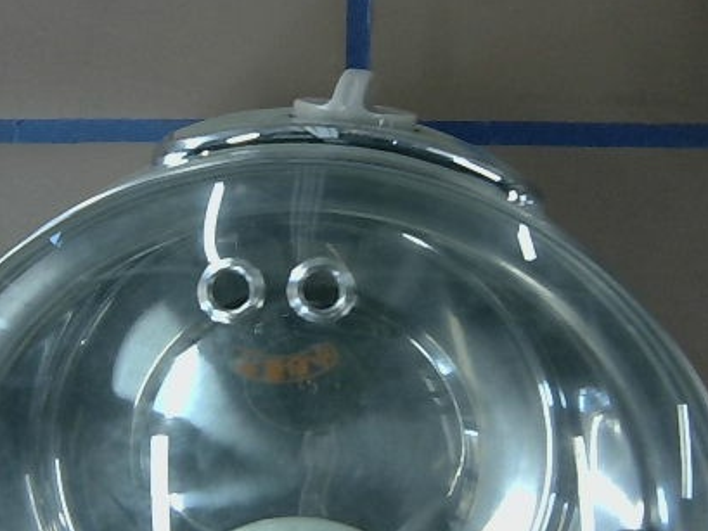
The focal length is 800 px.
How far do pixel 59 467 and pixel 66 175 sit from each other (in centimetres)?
13.8

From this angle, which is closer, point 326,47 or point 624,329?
point 624,329

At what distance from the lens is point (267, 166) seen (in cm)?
21.0

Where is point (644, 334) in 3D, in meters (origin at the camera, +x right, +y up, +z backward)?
(0.078, -0.018, -0.219)

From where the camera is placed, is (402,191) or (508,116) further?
(508,116)

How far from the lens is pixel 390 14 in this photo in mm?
330

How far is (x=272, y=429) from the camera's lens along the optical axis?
0.826 ft

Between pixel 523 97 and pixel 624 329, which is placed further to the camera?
pixel 523 97

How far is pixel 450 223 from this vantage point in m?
0.218

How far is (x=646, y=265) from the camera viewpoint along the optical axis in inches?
13.79

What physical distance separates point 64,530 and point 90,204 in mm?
111

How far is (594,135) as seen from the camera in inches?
13.40

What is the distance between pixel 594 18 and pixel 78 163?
0.224 meters

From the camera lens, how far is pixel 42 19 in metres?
0.324

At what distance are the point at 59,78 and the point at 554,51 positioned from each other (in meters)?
0.207

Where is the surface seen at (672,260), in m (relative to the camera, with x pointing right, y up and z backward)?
(0.136, 0.002, -0.350)

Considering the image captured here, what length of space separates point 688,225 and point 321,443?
0.194 metres

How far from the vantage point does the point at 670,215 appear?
347 millimetres

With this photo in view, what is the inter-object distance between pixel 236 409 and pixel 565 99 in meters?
0.191

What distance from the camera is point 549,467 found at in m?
0.251

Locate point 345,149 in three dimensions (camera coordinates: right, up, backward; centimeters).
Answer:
(-0.2, 3.1, -21.5)

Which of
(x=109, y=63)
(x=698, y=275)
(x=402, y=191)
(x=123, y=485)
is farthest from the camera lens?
(x=698, y=275)

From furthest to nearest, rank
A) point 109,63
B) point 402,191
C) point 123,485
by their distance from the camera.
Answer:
point 109,63 > point 123,485 > point 402,191
